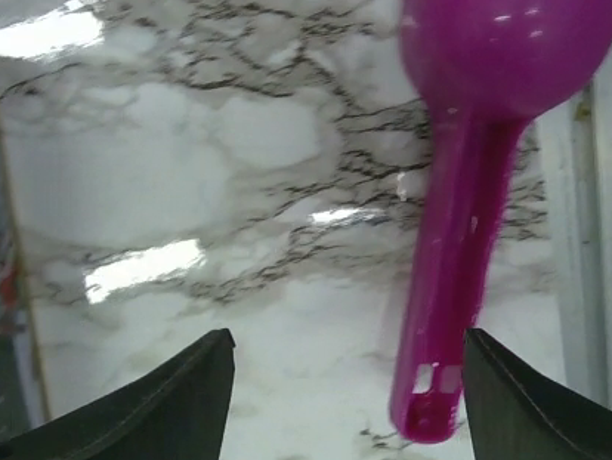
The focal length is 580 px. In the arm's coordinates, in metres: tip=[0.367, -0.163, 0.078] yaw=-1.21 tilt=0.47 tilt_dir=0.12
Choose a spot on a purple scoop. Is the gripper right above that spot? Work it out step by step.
Purple scoop: pixel (510, 15)
Spot straight below the gripper: (330, 250)
Gap right in the image ≈ 0.046 m
Gap up in the image ≈ 0.077 m
Image right, in the arm's axes = (cos(yaw), sin(yaw)) = (cos(-1.21), sin(-1.21)) = (0.353, -0.936)
Image up, in the arm's axes = (-sin(yaw), cos(yaw)) = (0.936, 0.353)
Move = gap right * image right + gap up * image up = 0.046 * (0.353, -0.936) + 0.077 * (0.936, 0.353) = (0.088, -0.016) m
Goal = tip + move = (0.367, -0.163) + (0.088, -0.016) = (0.455, -0.179) m
Length of the move = sqrt(0.088^2 + (-0.016)^2) = 0.089 m
Lined up (within 0.02 m)? 0.089 >= 0.02, so no
